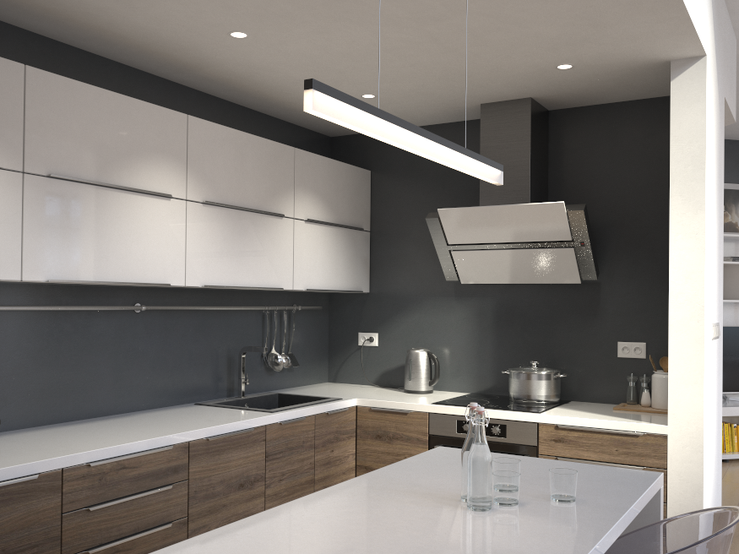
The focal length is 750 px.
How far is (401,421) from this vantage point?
404 centimetres

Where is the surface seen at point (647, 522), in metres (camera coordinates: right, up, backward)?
(0.89, -0.79, -2.38)

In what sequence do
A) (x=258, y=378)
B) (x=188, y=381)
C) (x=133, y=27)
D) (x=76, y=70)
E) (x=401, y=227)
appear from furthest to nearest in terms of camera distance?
(x=401, y=227), (x=258, y=378), (x=188, y=381), (x=76, y=70), (x=133, y=27)

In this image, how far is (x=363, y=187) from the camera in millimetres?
4814

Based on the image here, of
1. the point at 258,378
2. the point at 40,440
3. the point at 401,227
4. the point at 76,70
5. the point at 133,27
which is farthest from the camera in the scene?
the point at 401,227

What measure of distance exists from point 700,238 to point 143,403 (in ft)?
8.87

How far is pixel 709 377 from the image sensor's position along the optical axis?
342 cm

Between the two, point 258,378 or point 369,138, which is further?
point 369,138

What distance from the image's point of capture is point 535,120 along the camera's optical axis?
4086 mm

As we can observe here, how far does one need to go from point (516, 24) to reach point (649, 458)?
1994 millimetres

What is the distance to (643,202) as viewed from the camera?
4.01 m

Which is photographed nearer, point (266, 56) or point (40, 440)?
point (40, 440)

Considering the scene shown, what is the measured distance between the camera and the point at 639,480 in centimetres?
229

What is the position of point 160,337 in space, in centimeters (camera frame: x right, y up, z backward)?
(-104, -30, -374)

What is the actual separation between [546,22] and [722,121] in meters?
1.47

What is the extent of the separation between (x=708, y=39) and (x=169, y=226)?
2.55m

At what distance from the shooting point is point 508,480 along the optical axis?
6.47 feet

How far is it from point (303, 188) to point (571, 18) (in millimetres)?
1834

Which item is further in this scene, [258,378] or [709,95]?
[258,378]

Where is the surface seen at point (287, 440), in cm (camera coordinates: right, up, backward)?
(-40, -80, -364)

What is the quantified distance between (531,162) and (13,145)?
2.52 meters

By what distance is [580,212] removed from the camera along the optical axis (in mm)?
3815

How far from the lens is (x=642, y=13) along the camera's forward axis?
287cm
